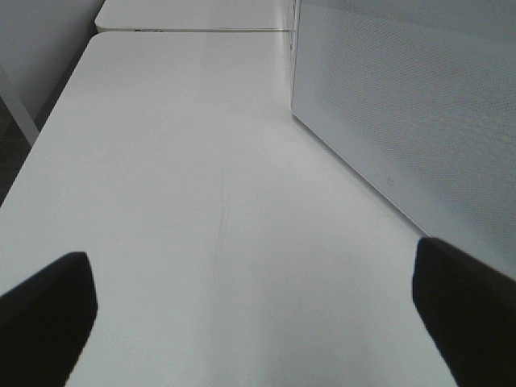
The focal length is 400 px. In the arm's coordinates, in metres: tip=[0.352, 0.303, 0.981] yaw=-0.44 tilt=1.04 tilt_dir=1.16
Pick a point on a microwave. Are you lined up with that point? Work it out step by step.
Microwave: at (402, 105)
Where the gripper would land, going straight down: below the picture
Gap right in the picture ≈ 0.132 m
Gap up in the picture ≈ 0.230 m
Picture right, in the arm's axes = (cos(yaw), sin(yaw)) = (cos(-0.44), sin(-0.44)) = (0.905, -0.426)
Picture up, in the arm's axes = (-sin(yaw), cos(yaw)) = (0.426, 0.905)
Move = gap right × picture right + gap up × picture up = 0.132 × (0.905, -0.426) + 0.230 × (0.426, 0.905) = (0.217, 0.152) m
New position = tip + move = (0.352, 0.303) + (0.217, 0.152) = (0.569, 0.455) m
Length of the move = √(0.217² + 0.152²) = 0.265 m
Lined up (within 0.02 m)? 0.265 ≥ 0.02, so no
